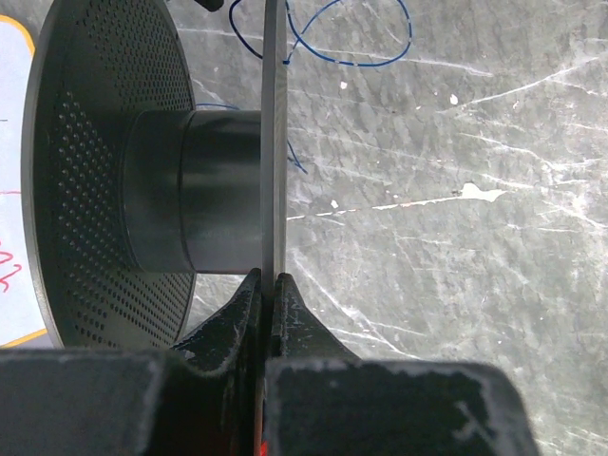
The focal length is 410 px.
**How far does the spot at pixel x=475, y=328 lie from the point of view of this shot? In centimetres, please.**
Around 40.6 cm.

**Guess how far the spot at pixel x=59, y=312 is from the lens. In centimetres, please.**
Around 12.3 cm.

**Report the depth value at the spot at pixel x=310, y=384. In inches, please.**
Around 1.3 in.

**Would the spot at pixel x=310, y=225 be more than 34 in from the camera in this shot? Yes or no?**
No.

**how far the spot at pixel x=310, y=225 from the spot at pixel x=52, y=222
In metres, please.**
Around 0.319 m.

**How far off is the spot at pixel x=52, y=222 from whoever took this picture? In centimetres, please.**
Around 12.0 cm.

